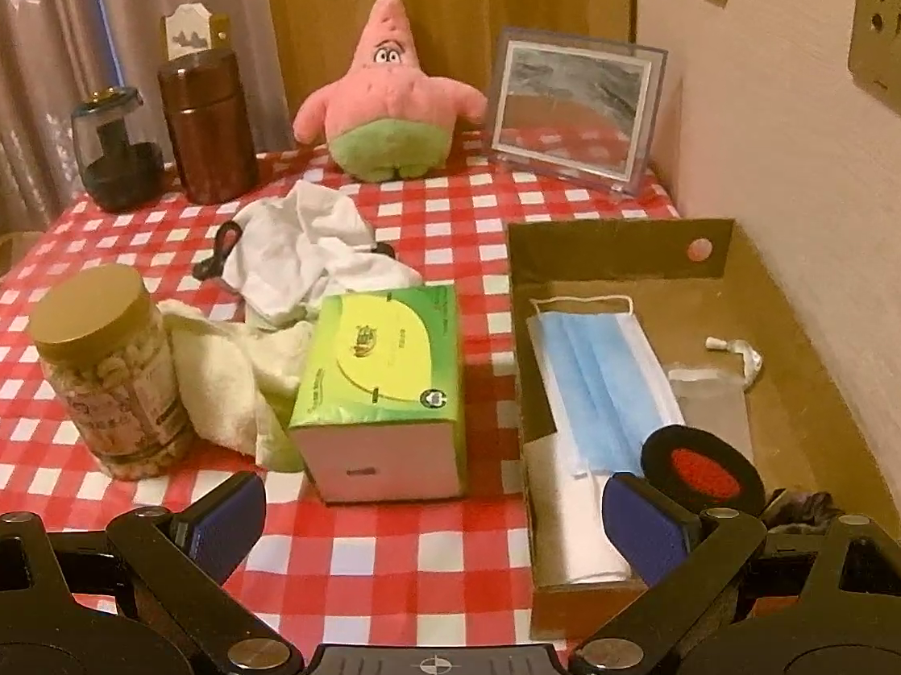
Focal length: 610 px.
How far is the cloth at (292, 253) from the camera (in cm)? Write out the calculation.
Physical size: about 14.7 cm
Edges: (221, 277), (372, 228)
Size in the image = sqrt((372 - 221)^2 + (277 - 228)^2) = 159 px
Depth = focal length * physical size / size in the image = 610 * 14.7 / 159 = 56.4 cm
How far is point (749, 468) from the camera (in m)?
0.335
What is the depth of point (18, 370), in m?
0.523
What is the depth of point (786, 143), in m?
0.388
